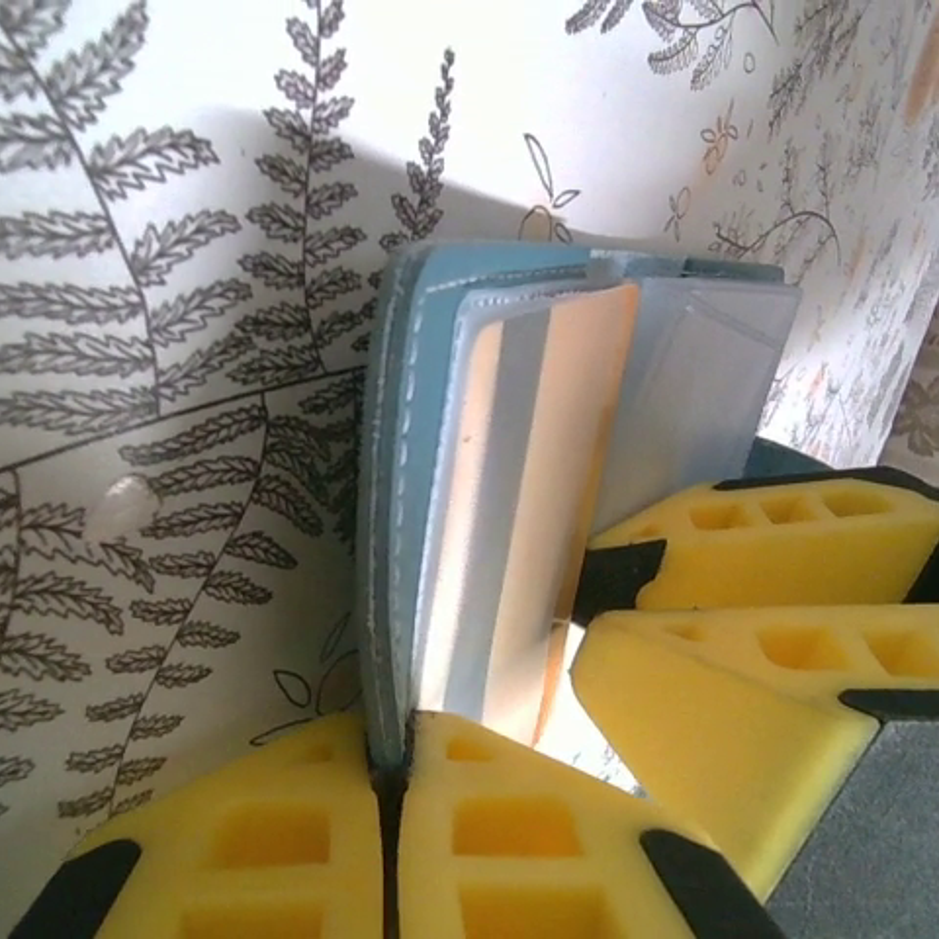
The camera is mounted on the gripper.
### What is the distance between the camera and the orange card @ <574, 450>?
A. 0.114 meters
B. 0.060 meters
A. 0.114 meters

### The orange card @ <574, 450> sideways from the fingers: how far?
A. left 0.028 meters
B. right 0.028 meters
B. right 0.028 meters

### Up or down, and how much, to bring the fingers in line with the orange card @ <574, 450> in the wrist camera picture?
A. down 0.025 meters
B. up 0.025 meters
B. up 0.025 meters

